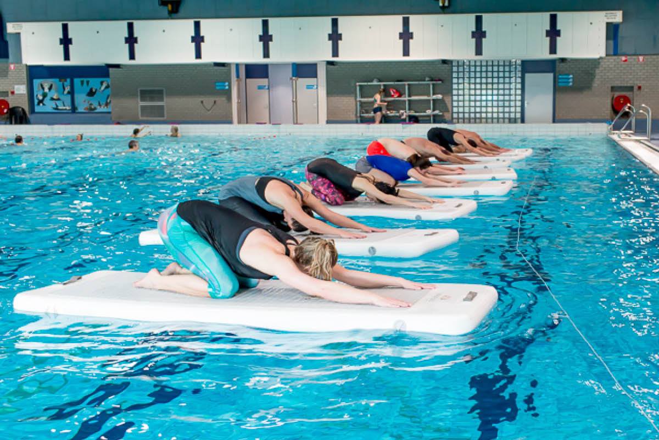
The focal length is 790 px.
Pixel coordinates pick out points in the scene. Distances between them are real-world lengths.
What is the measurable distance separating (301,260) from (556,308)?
1.76m

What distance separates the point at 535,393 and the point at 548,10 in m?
21.7

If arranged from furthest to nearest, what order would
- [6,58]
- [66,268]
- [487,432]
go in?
1. [6,58]
2. [66,268]
3. [487,432]

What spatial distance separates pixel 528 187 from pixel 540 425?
8.22 m

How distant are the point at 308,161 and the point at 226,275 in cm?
1116

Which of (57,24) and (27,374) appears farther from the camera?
(57,24)

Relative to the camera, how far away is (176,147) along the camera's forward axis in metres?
19.5

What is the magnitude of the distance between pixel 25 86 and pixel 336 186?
70.0ft

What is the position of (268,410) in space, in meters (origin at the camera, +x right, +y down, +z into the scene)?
(-0.27, 0.86, 3.58)

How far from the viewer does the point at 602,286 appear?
18.3 feet

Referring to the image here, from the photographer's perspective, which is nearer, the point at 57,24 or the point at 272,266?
the point at 272,266

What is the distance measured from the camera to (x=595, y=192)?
1053 centimetres

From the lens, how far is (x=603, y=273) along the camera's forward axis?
19.6ft

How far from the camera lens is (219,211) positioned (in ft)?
15.5

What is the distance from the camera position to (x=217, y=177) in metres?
13.2

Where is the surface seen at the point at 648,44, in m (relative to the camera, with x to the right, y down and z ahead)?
(9.60, -5.27, 23.83)

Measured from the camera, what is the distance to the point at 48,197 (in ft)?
36.1

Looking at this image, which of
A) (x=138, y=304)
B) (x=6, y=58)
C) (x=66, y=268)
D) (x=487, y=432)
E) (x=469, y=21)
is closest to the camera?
(x=487, y=432)

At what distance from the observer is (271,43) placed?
2453 centimetres

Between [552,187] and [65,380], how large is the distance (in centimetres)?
863

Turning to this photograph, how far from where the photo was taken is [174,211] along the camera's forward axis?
4930 mm

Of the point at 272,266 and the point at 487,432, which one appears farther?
the point at 272,266

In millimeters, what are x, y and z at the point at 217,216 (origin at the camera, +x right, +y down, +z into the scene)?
(-663, -21, 4691)
